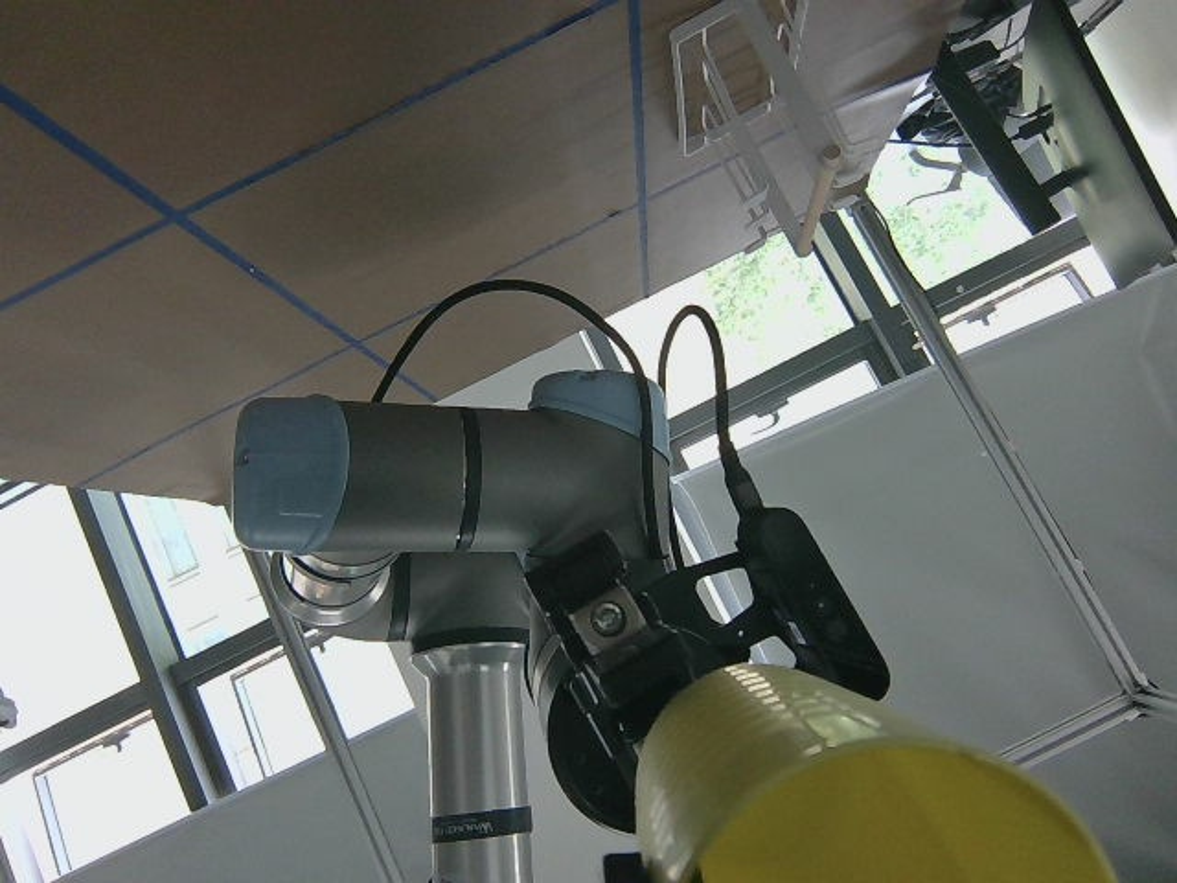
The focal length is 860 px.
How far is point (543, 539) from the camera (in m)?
0.474
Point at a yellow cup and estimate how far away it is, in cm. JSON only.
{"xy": [782, 777], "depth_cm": 13.8}
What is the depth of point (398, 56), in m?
0.608
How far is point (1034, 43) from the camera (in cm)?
102.2
